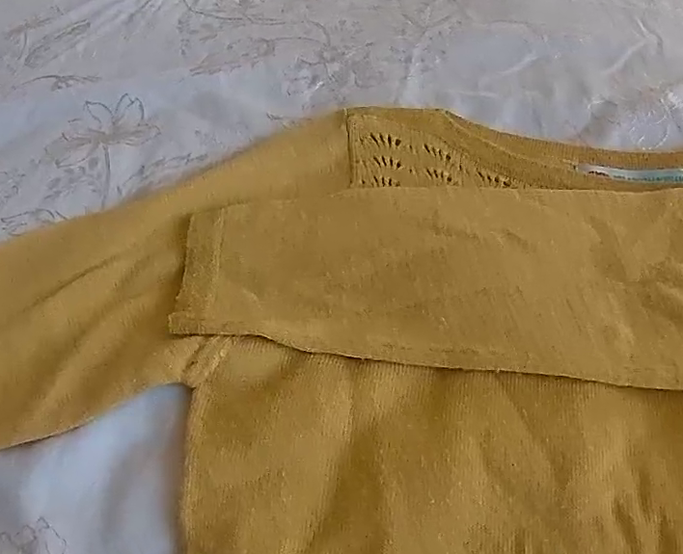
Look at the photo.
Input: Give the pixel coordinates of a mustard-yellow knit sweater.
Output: column 543, row 479
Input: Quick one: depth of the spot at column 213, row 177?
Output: The spot at column 213, row 177 has a depth from the camera of 14.3 inches.
